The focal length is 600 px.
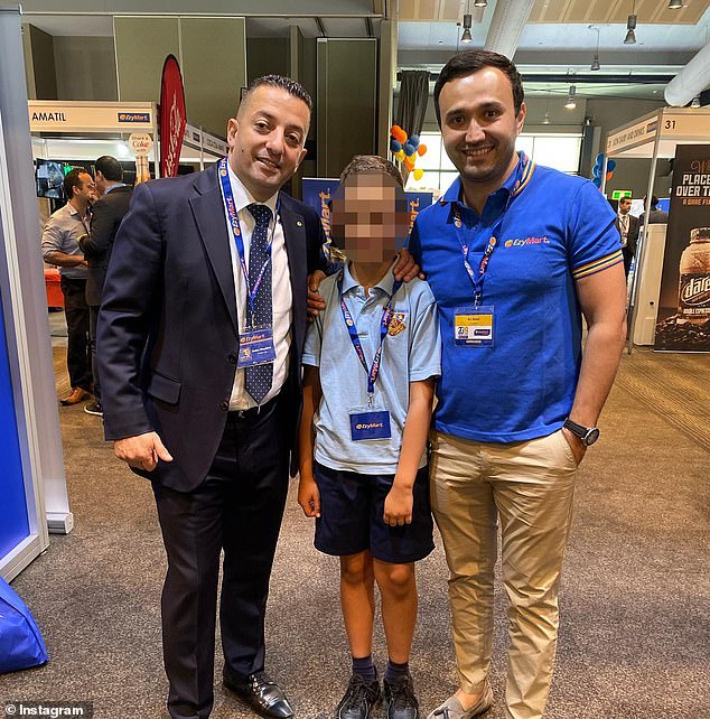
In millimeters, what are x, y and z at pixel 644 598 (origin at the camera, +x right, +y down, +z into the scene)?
(1095, 904, 2279)

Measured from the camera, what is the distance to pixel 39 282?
254 centimetres

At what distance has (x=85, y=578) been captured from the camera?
2.37 metres

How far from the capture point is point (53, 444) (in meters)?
2.70

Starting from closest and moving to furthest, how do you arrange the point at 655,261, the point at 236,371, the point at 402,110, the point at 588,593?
1. the point at 236,371
2. the point at 588,593
3. the point at 655,261
4. the point at 402,110

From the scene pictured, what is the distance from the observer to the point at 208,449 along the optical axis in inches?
55.1

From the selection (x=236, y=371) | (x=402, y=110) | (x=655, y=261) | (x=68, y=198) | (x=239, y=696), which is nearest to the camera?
(x=236, y=371)

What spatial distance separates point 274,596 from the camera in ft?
7.44

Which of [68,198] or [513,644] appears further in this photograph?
[68,198]

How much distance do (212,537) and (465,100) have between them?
1.17 metres

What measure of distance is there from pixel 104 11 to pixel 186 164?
2.40 metres

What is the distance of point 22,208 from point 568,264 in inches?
85.3

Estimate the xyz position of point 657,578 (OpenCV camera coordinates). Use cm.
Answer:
(121, 88, 242)

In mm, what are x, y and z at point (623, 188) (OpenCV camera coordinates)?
(6445, -4104, 14484)

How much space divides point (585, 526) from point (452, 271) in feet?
6.47

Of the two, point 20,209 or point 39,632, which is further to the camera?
point 20,209

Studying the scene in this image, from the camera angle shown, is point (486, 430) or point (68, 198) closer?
point (486, 430)

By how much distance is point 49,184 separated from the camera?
7699 millimetres

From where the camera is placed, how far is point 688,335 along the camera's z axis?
22.0ft

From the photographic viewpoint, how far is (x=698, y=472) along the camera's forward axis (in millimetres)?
3527

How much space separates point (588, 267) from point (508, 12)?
7474mm

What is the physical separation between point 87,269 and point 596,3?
771 cm

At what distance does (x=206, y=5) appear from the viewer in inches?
320
